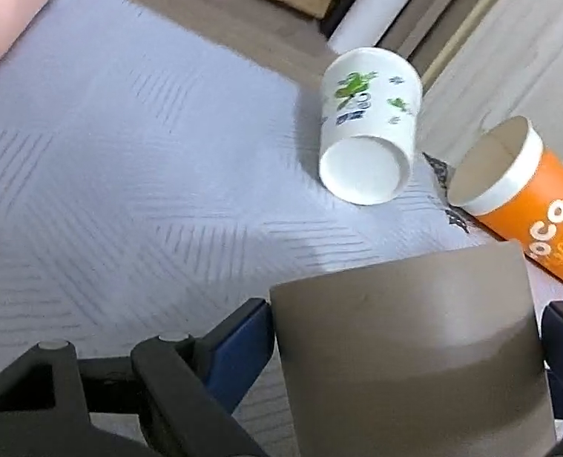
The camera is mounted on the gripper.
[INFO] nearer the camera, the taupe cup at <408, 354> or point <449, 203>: The taupe cup at <408, 354>
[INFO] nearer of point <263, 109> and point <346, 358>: Point <346, 358>
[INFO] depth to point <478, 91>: 64.2 centimeters
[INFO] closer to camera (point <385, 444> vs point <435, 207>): Point <385, 444>
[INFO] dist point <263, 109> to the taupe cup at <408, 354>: 25.8 centimeters
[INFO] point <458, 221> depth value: 38.2 centimeters
